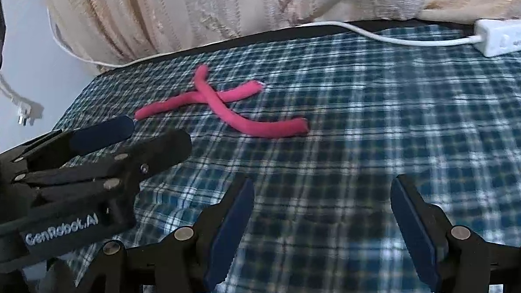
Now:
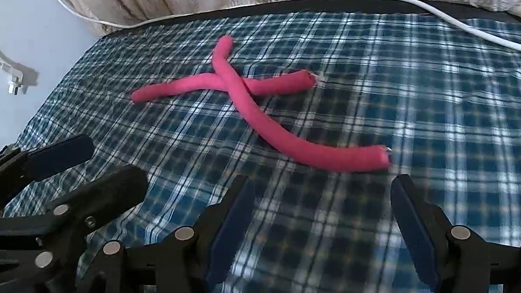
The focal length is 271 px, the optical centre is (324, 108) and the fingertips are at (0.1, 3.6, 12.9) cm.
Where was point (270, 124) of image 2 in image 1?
[236, 117]
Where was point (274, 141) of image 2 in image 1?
[237, 126]
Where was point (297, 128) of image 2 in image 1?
[252, 118]
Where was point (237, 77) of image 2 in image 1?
[213, 92]
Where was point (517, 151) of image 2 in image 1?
[404, 113]
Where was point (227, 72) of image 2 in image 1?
[205, 89]
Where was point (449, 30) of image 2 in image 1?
[365, 41]
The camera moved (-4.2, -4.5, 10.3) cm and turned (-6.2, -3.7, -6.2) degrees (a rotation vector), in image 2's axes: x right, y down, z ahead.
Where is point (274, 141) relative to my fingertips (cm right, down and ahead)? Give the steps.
Same point in image 1: (237, 126)
Lens distortion: small
With the camera's turn undone = (237, 126) rotated by (6.2, 3.7, 6.2) degrees = (256, 88)
Parallax in y = 88 - 141 = -53 px
Pixels from centre = 88 - 108 = -20 px
Depth = (focal length * move down - pixels from centre * move ahead) / parallax = (271 * (-4.5) - (-20) * 10.3) / (-53) = (-1219.5 - (-206)) / (-53) = -1013.5 / (-53) = 19.1 cm
Right of the camera = (x - centre x) * depth / focal length = (274 - 324) * 19.1 / 271 = -3.5 cm
Down from the camera = (y - centre y) * depth / focal length = (141 - 108) * 19.1 / 271 = 2.3 cm
Offset = (right, down, depth) - fingertips = (-3.5, 2.3, 19.1) - (0.1, 3.6, 12.9) = (-3.6, -1.3, 6.2) cm
Between the fingers? no
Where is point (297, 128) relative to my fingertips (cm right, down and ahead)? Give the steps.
Same point in image 1: (252, 118)
Lens distortion: small
With the camera's turn undone = (252, 118) rotated by (6.2, 3.7, 6.2) degrees = (271, 82)
Parallax in y = 82 - 128 = -46 px
Pixels from centre = 82 - 108 = -26 px
Depth = (focal length * move down - pixels from centre * move ahead) / parallax = (271 * (-4.5) - (-26) * 10.3) / (-46) = (-1219.5 - (-267.8)) / (-46) = -951.7 / (-46) = 20.7 cm
Right of the camera = (x - centre x) * depth / focal length = (297 - 324) * 20.7 / 271 = -2.1 cm
Down from the camera = (y - centre y) * depth / focal length = (128 - 108) * 20.7 / 271 = 1.5 cm
Offset = (right, down, depth) - fingertips = (-2.1, 1.5, 20.7) - (0.1, 3.6, 12.9) = (-2.2, -2.1, 7.8) cm
Between the fingers? no
